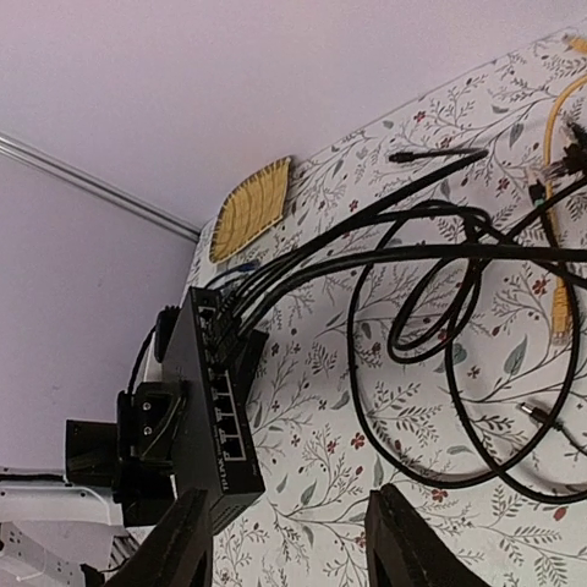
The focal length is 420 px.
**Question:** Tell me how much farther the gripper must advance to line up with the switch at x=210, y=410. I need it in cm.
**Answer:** 12.2 cm.

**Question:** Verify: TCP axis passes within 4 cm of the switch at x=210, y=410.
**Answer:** no

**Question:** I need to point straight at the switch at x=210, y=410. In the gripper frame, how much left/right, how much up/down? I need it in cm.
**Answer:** Left 4.4 cm, down 7.7 cm.

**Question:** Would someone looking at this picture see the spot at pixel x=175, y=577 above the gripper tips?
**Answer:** No.

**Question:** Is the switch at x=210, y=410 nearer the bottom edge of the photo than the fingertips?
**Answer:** No.

